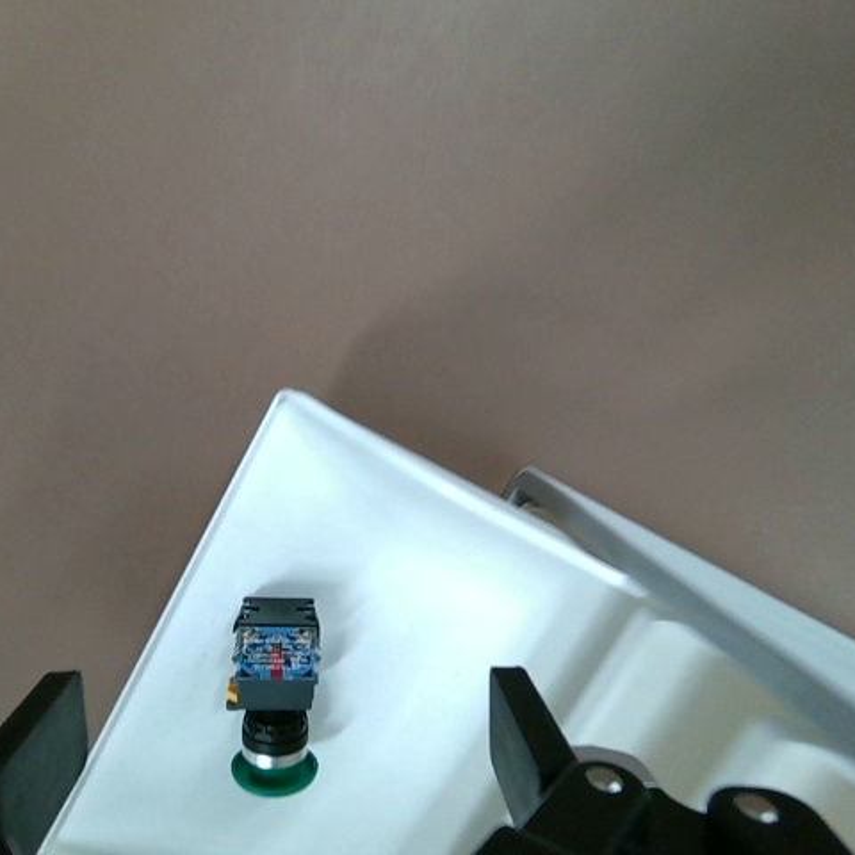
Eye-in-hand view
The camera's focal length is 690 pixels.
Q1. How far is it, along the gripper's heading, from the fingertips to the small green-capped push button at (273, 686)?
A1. 11.6cm ahead.

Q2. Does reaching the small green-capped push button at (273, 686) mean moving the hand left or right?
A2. It's left for the small green-capped push button at (273, 686).

